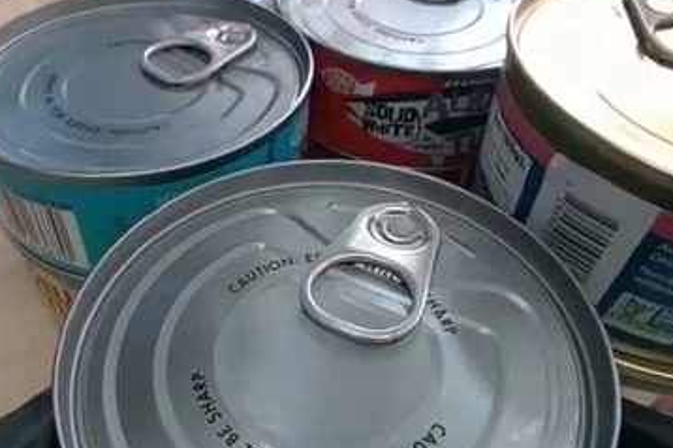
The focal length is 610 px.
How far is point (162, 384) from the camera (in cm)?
8.9
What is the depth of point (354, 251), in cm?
9.7
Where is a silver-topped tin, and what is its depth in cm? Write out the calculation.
Location: (337, 398)
Edge pixels: (55, 406), (621, 406)
Size in pixels = 621 - 55 = 566 px
Physical size ≈ 8.0 cm
Depth = focal length × physical size / size in pixels = 610 × 8.0 / 566 = 8.6 cm
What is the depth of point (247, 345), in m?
0.09
